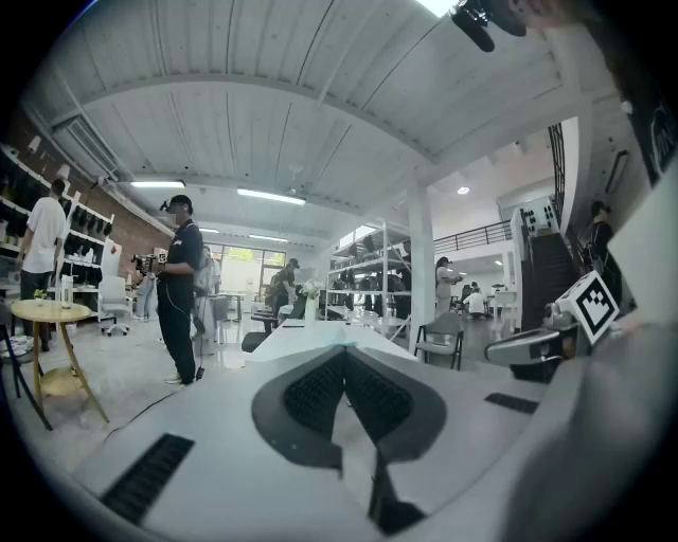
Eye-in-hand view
which is nearer, the spot at pixel (220,183) or the spot at pixel (200,219) -> spot at pixel (220,183)
Need depth of the spot at pixel (308,180) from the camera. Report lengths in metres. Digits only. -> 2.62
What's the distance from my viewpoint to the spot at pixel (267,181) in metres? Digits only. -> 2.59
Tell me the distance from the camera to the spot at pixel (233,342). Report lengths in metres. Digits only. -> 2.33
Where along the depth axis is the spot at pixel (402,190), counting from the camera in metres? Digits only. -> 2.45
Say the depth of the spot at pixel (234,168). Report lengths in metres. Digits only. -> 2.14
Based on this photo, what's the distance between the spot at pixel (402,190) and the spot at pixel (220,183) in metres? Digits only. -> 3.22
